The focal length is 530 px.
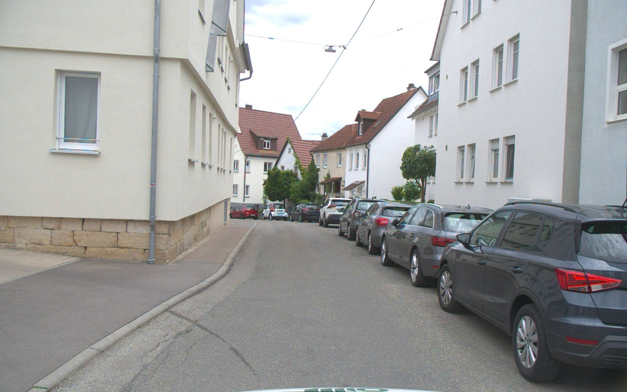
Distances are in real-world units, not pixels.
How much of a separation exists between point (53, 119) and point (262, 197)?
55919 mm

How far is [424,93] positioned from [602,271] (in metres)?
38.6

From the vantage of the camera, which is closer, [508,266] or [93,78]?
[508,266]

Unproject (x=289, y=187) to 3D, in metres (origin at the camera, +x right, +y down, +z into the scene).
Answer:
(-3.00, -0.55, 54.39)

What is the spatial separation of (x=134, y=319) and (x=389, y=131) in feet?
118

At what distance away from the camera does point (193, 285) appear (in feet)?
27.7

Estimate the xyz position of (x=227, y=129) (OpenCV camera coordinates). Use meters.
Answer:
(-3.77, -2.47, 21.70)

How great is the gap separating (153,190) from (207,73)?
3.80 metres

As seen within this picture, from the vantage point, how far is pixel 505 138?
15773mm

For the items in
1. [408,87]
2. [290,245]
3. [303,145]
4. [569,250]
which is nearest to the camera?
[569,250]

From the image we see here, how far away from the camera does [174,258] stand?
35.7ft

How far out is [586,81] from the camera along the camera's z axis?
1155 cm

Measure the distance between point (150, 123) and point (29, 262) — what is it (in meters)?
3.15

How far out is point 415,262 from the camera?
9.56m

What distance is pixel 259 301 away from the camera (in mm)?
7637

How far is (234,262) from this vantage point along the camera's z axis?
1183 centimetres

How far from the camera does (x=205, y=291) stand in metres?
8.39

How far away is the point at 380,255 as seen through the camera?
1419 cm

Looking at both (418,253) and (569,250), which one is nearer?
(569,250)

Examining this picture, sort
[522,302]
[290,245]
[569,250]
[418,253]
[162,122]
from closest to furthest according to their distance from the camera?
[569,250] < [522,302] < [418,253] < [162,122] < [290,245]

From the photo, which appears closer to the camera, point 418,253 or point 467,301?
point 467,301

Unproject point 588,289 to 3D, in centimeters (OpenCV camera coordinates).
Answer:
(214, 73, 418)

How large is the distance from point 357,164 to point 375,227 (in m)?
29.9
